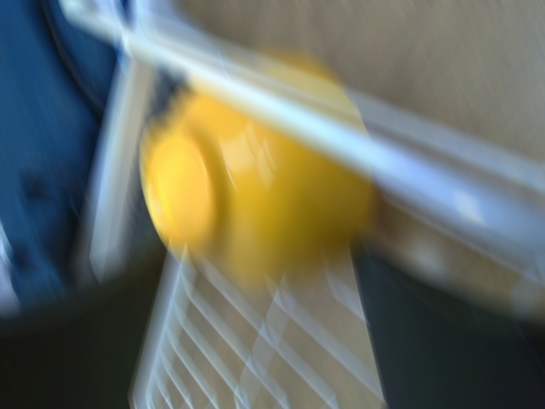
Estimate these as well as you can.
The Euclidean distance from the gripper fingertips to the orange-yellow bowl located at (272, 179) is 44mm.
